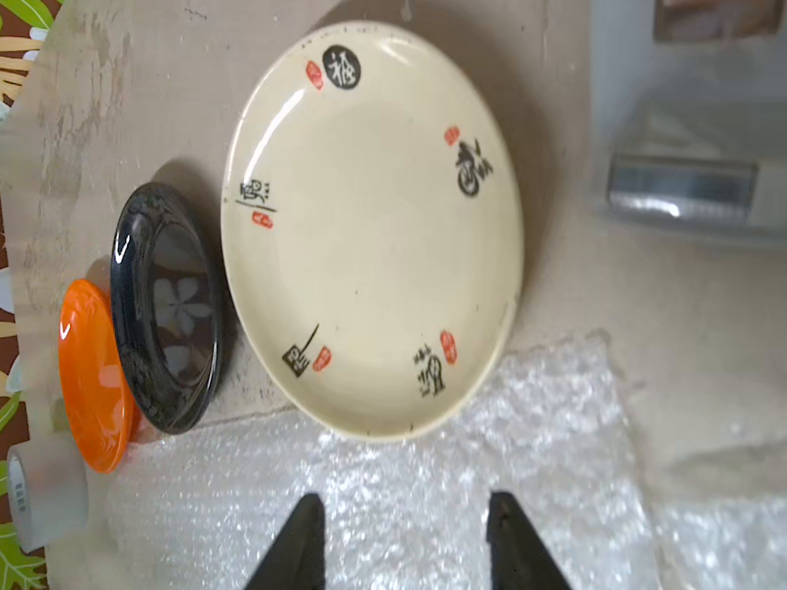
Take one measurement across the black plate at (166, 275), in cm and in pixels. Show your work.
Physical span ~ 14.5 cm
Edges: (168, 186), (168, 433)
Apparent span = 433 - 186 = 247 px
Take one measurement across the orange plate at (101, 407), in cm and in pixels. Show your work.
Physical span ~ 15.2 cm
Edges: (69, 285), (115, 467)
Apparent span = sqrt((115 - 69)**2 + (467 - 285)**2) = 188 px
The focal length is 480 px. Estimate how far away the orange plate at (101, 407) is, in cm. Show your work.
Depth = focal length * physical span / apparent span = 480 * 15.2 / 188 = 38.8 cm
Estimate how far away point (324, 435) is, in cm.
23.4
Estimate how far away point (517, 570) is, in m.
0.07
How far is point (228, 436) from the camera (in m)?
0.29
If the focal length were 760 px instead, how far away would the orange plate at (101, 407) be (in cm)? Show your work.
Depth = focal length * physical span / apparent span = 760 * 15.2 / 188 = 61.4 cm
